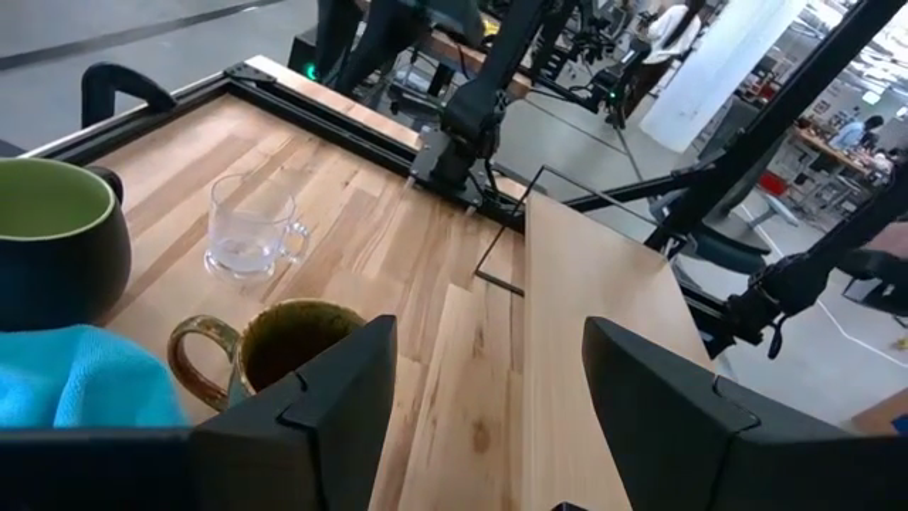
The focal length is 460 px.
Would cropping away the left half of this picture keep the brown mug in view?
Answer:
No.
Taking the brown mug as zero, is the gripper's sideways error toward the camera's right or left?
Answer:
Right.
